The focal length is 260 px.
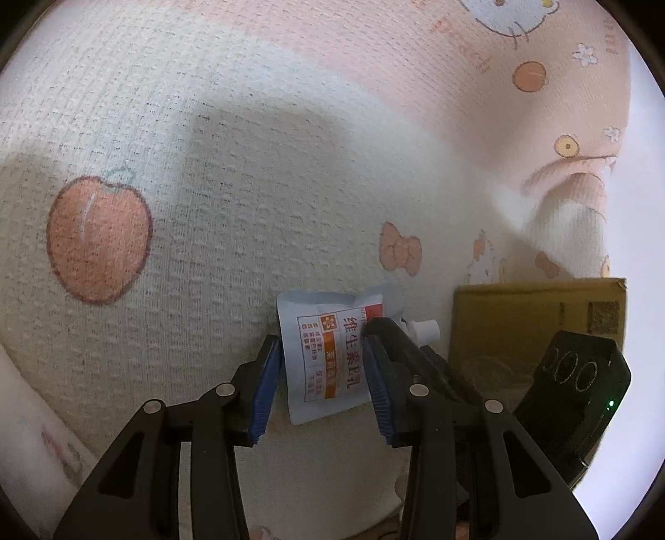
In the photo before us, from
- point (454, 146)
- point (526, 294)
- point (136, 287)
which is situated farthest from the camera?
point (454, 146)

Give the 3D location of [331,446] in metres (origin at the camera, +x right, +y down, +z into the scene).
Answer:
(0.002, 0.119, 0.150)

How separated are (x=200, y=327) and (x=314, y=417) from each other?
83mm

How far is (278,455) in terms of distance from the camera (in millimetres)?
125

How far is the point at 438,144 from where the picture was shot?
9.46 inches

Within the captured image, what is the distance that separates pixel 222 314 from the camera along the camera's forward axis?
11.2cm

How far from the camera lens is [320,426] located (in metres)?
0.144

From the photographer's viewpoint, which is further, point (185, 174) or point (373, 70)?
point (373, 70)

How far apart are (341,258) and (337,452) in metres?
0.139

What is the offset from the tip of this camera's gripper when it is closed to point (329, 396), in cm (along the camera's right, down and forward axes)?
(0.0, 3.4, 0.3)

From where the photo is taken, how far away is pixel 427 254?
216 millimetres

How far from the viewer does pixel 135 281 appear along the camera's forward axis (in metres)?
0.087

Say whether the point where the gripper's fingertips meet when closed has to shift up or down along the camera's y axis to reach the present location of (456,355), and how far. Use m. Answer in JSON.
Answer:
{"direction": "down", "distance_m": 0.049}

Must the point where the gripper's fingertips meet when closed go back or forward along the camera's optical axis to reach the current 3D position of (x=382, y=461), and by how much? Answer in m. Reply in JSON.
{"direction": "forward", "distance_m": 0.053}

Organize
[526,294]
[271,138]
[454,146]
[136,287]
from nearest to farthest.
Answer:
1. [136,287]
2. [271,138]
3. [526,294]
4. [454,146]

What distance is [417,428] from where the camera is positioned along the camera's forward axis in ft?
0.208

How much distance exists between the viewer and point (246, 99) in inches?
4.49

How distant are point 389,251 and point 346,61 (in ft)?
0.527

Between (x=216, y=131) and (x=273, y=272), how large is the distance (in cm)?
8.0

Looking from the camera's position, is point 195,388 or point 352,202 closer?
point 195,388

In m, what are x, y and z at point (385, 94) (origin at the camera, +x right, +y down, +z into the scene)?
(0.050, -0.162, 0.183)

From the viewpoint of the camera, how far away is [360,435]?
166mm

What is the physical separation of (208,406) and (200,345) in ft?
0.140

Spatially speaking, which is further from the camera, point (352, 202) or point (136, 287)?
point (352, 202)

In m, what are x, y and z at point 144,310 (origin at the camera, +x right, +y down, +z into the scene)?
(-0.080, 0.015, 0.089)

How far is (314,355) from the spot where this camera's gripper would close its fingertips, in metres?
0.011

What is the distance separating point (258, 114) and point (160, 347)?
0.428ft
